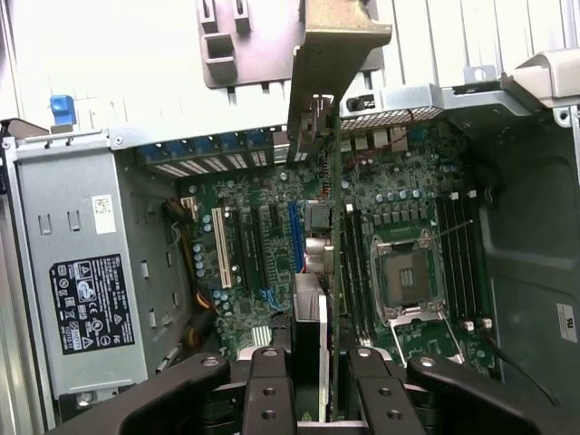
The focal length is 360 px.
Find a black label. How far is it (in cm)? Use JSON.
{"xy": [89, 292], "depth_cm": 24.4}
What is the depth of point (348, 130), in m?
0.360
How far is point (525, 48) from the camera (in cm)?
41.8
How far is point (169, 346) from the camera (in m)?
0.298
